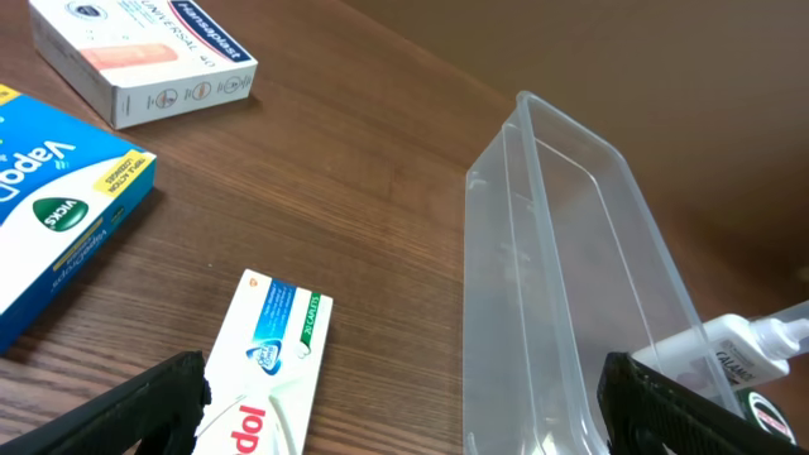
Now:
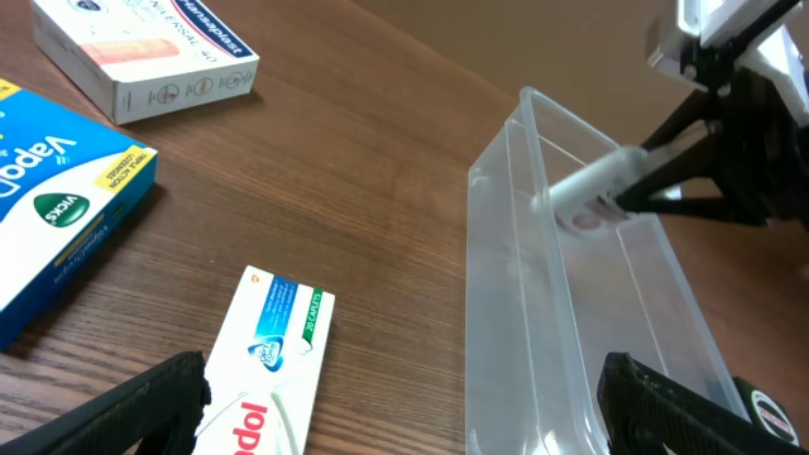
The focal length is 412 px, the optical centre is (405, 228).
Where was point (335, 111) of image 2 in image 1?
[333, 115]
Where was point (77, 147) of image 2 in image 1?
[76, 151]
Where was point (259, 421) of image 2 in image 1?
[257, 424]
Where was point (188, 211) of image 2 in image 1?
[187, 215]
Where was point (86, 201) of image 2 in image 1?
[85, 205]
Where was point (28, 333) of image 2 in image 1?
[27, 337]
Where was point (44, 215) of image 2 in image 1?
[43, 219]
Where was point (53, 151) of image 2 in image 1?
[52, 155]
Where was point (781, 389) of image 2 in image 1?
[779, 391]
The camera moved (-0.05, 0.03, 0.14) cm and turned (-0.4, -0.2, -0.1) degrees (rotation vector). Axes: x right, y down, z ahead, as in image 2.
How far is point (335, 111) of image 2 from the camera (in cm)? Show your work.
In image 1: (333, 115)
Lens distortion: small
Corrected for the turn = (333, 115) rotated by (0.4, 0.2, 0.1) degrees = (335, 112)
Parallax in y = 112 - 111 = 1 px, too small to triangulate
Estimated depth ≈ 37.3 cm
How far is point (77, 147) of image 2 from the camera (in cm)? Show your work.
In image 1: (76, 151)
Lens distortion: small
Corrected for the turn = (76, 151) rotated by (0.4, 0.2, 0.1) degrees = (78, 148)
Parallax in x = 78 - 77 = 1 px, too small to triangulate
Estimated depth ≈ 20.2 cm
